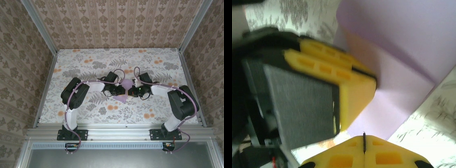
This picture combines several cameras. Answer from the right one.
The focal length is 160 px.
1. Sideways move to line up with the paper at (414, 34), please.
3.1 cm right
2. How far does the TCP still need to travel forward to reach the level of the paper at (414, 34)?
3.0 cm
